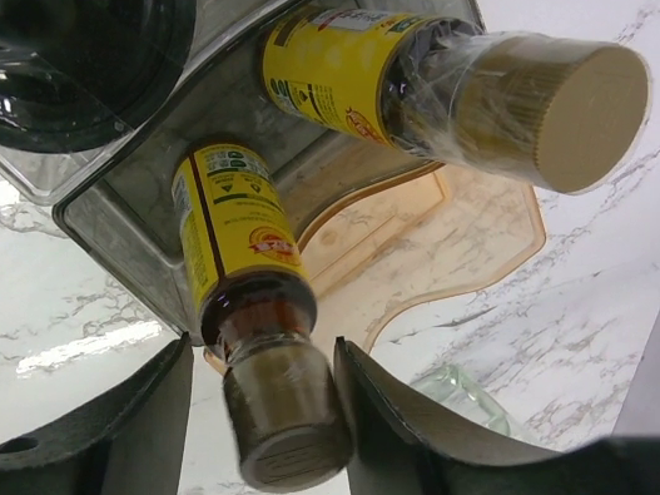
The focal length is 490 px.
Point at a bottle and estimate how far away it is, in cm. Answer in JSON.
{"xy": [251, 291], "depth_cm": 13.8}
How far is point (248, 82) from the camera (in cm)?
21.9
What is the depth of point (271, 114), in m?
0.23
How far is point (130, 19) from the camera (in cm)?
9.4
